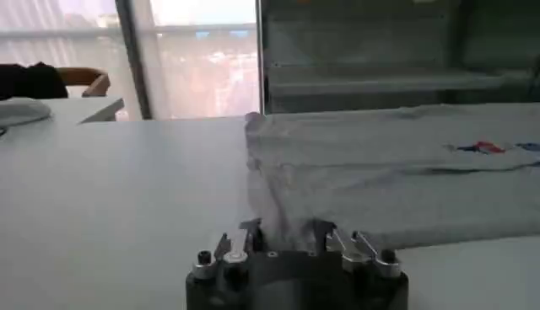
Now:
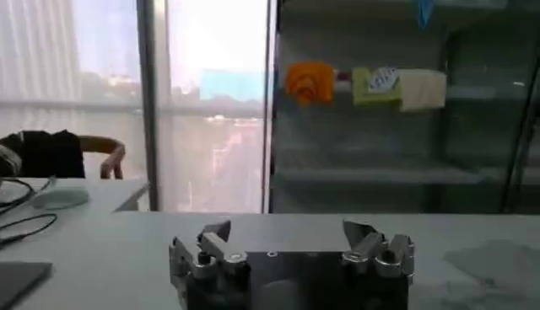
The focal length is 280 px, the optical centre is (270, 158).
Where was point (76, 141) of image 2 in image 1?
[54, 73]
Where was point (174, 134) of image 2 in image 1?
[161, 60]
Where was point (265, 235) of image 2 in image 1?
[251, 134]
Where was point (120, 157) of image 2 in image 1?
[103, 86]
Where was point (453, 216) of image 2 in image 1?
[474, 108]
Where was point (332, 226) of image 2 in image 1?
[331, 122]
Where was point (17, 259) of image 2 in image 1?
out of view
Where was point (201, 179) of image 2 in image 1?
[196, 108]
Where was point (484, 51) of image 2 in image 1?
out of view
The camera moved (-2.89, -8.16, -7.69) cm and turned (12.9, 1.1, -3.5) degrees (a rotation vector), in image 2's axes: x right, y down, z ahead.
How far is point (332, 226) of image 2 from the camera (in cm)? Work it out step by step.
Match in image 1: (331, 122)
Lens distortion: small
Corrected for the turn = (331, 122) rotated by (-12.9, -1.1, 3.5) degrees = (325, 189)
Shift in y = 189 − 226 = -37 px
Pixels from centre = 189 − 158 = 31 px
Depth = (focal length × move down − pixels from centre × move ahead) / shift = (280 × (-8.16) − 31 × (-7.69)) / (-37) = (-2284.8 − (-238.39)) / (-37) = -2046.41 / (-37) = 55.3 cm
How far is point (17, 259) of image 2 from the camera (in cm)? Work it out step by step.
Match in image 1: out of view, so can't triangulate
Estimated depth ≈ 40.3 cm
